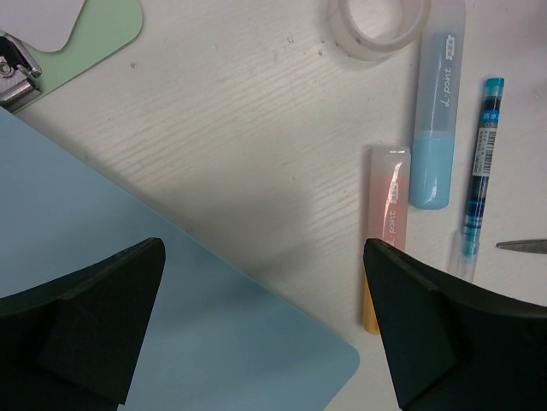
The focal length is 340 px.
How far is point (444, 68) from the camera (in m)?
0.18
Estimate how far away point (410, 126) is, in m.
0.20
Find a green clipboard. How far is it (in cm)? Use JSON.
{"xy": [95, 29], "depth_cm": 16.6}
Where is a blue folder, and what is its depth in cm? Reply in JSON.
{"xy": [172, 300], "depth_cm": 18.8}
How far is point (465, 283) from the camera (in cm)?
9.4
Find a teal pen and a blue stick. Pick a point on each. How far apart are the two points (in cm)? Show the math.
Teal pen: pixel (480, 163), depth ≈ 20.7 cm
Blue stick: pixel (436, 112), depth ≈ 18.8 cm
Gap in the image plane ≈ 4.6 cm
Depth gap = 20.7 - 18.8 = 1.9 cm
Total distance = √(gap in the image plane² + depth gap²) = √(4.6² + 1.9²) = 5.0 cm
